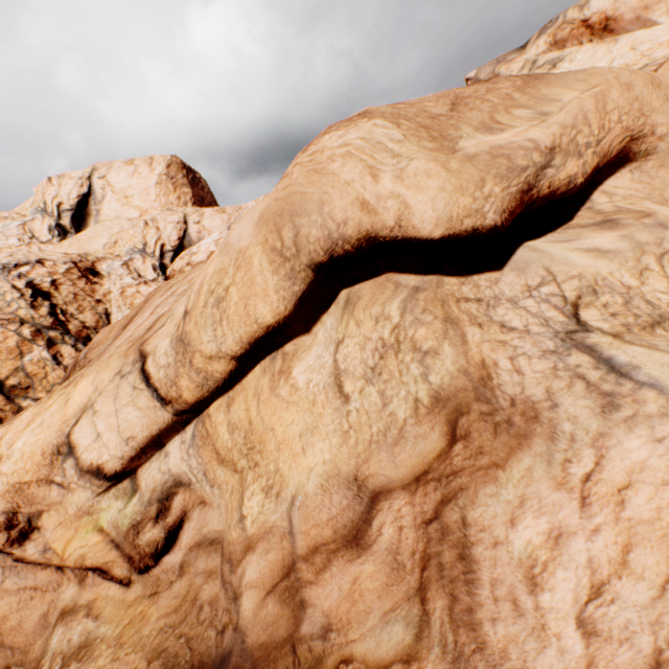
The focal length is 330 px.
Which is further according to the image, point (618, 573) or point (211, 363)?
point (211, 363)

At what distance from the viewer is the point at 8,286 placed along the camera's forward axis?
28.8 metres

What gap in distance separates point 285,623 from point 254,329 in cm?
532

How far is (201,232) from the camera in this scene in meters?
42.3

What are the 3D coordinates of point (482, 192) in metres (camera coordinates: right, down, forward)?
(2.55, -2.44, 5.76)

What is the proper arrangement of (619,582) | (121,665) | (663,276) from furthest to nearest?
(121,665)
(663,276)
(619,582)

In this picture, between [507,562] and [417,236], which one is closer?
[507,562]

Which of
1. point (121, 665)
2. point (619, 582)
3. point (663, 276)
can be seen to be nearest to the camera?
point (619, 582)

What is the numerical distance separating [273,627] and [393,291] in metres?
6.66

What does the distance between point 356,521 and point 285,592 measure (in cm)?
198

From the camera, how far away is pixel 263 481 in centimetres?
629

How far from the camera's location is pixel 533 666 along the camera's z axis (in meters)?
4.52

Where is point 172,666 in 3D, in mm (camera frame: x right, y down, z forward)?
(-3419, 7027, 7082)

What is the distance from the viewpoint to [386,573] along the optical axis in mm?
5617

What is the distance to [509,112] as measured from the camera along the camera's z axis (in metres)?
6.85

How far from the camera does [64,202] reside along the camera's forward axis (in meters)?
63.3

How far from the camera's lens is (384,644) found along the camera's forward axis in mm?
5301

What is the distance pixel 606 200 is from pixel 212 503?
34.5ft

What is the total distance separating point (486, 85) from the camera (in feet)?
25.5

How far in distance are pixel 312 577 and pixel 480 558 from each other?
9.16ft

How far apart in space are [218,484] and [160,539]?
1.77 metres

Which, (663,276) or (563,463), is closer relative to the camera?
(563,463)

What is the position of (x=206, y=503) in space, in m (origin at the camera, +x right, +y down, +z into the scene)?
(-2.84, 3.75, 7.42)
